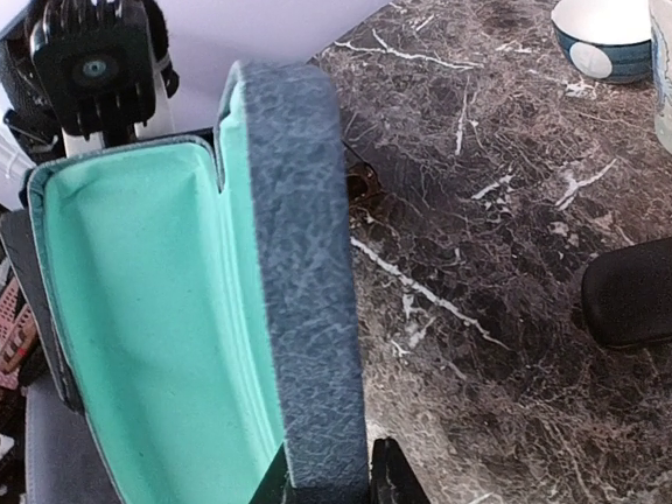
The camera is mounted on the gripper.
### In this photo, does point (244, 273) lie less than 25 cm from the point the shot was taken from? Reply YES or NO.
YES

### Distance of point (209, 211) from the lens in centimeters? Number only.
12

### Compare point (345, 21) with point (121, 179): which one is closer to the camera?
point (121, 179)

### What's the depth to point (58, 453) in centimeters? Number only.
45

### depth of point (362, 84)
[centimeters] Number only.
49

